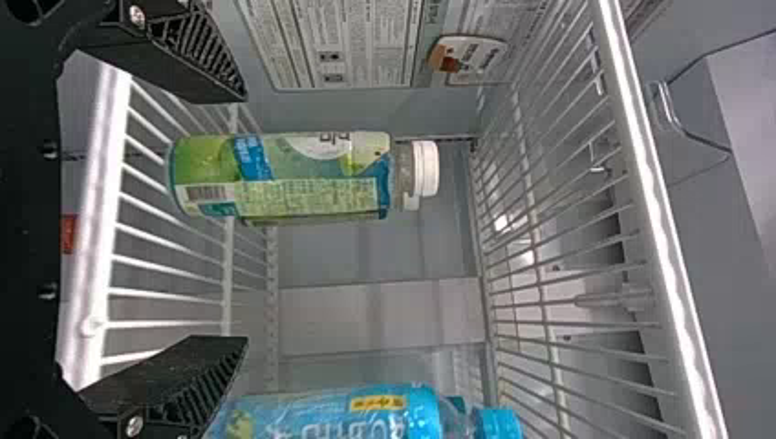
The real-world width of the bottle at [290, 178] is close to 6 cm.
The length of the bottle at [290, 178] is about 18 cm.
From the bottle at [290, 178] to the white cap at [423, 147] it is 9 cm.
From the lens, the bottle at [290, 178] is about 26 cm away.
From where the picture was taken, the white cap at [423, 147] is about 28 cm away.
